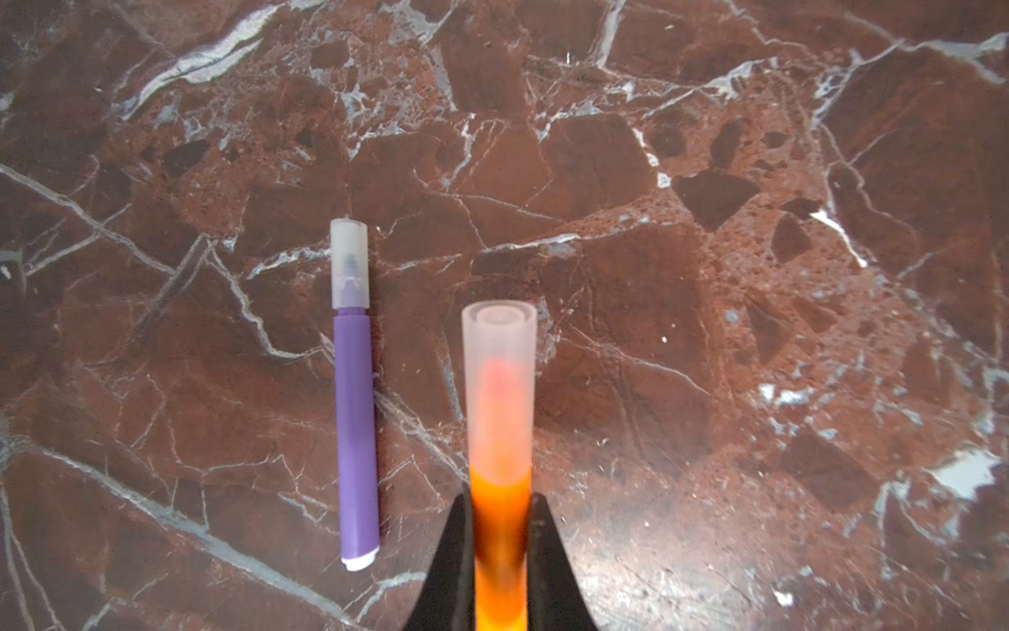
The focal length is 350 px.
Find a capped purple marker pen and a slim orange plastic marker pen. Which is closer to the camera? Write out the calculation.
Capped purple marker pen: at (354, 425), depth ≈ 14.8 cm
Slim orange plastic marker pen: at (499, 487), depth ≈ 8.0 cm
Comparison: 8.0 < 14.8
Closer to the camera: slim orange plastic marker pen
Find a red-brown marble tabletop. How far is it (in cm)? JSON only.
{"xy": [711, 218], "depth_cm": 14.5}
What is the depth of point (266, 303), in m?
0.170
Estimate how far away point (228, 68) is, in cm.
18.0
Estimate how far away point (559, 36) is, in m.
0.157
